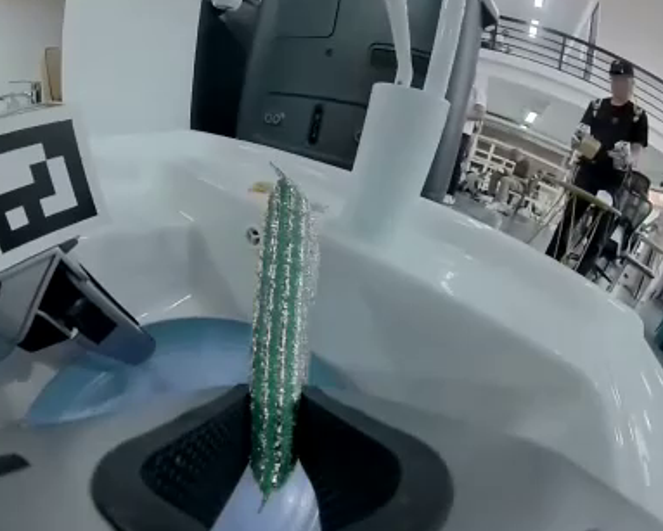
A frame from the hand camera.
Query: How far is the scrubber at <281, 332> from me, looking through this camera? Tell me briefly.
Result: Somewhere near 9.7 centimeters.
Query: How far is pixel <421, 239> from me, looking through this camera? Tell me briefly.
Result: Somewhere near 23.2 centimeters.
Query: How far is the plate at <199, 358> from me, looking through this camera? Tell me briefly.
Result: Somewhere near 20.7 centimeters.
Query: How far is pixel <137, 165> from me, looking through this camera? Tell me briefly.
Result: Somewhere near 32.3 centimeters.
